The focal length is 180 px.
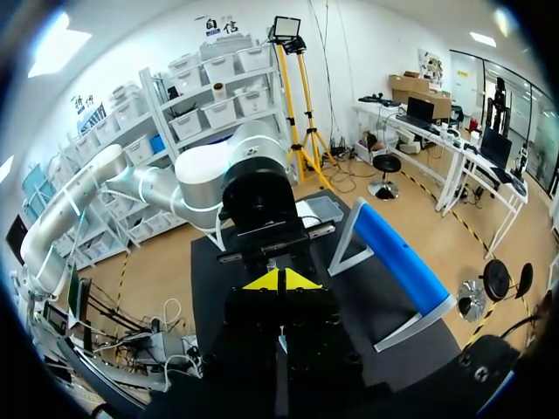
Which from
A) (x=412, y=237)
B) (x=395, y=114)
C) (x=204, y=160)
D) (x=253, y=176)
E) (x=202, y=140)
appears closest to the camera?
(x=253, y=176)

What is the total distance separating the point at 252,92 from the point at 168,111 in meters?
0.902

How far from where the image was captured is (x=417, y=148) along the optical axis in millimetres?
2227

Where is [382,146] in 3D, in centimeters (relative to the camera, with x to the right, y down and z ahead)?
(132.1, -78.2, 212.7)

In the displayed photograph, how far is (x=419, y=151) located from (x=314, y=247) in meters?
2.940

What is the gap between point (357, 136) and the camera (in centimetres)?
271.0

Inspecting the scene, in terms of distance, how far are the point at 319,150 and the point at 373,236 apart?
2358 mm

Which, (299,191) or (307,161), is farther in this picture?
(307,161)

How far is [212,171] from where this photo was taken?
0.951 feet

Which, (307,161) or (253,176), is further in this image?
(307,161)

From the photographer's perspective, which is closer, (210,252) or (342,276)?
(342,276)

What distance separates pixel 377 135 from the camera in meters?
2.387

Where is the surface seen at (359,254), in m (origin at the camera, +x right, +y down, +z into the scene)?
(0.247, 0.162, 0.548)

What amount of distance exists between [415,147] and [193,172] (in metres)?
3.029

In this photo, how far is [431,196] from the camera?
1.613m

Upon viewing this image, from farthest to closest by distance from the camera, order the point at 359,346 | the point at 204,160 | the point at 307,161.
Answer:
the point at 307,161
the point at 359,346
the point at 204,160

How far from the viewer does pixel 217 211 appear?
333 millimetres

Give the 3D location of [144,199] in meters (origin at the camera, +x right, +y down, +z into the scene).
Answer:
(-0.353, -0.013, 0.373)

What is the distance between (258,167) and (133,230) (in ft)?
7.888

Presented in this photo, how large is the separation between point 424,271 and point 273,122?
228.3cm

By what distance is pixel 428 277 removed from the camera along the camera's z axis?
0.213 metres

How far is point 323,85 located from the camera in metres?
2.040

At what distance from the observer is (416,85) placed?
201.9 centimetres
